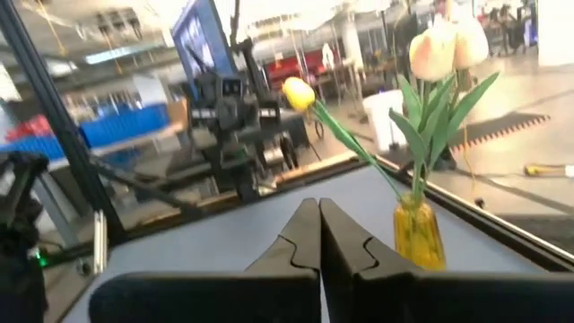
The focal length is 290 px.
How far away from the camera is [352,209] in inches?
24.58

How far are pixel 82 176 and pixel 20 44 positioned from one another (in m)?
0.307

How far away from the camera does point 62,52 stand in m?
4.026

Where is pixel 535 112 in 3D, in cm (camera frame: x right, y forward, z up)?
(275.6, 322.4, 56.5)

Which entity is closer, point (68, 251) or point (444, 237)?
point (444, 237)

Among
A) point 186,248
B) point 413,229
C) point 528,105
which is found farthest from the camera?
point 528,105

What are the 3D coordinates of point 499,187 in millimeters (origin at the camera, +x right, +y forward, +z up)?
(1525, 2102, -177)

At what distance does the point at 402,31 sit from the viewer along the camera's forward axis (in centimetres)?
447.9

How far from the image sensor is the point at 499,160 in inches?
98.26

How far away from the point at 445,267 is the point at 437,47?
12.08 inches

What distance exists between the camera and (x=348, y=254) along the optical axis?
0.218 feet

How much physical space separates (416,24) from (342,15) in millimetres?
1149

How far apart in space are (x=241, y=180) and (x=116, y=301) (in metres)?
0.770

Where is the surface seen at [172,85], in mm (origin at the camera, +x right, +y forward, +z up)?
(-1823, 4451, 1190)

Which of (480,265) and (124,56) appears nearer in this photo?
(480,265)

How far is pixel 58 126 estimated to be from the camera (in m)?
0.666

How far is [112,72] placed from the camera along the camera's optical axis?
13.873 feet

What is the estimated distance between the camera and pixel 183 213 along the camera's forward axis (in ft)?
2.695

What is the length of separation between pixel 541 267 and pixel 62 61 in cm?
535.7

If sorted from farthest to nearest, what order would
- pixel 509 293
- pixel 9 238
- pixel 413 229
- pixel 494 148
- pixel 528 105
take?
pixel 528 105, pixel 494 148, pixel 9 238, pixel 413 229, pixel 509 293

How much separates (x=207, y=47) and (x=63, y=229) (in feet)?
7.416

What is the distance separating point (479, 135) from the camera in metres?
3.137

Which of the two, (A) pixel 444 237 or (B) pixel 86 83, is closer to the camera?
(A) pixel 444 237
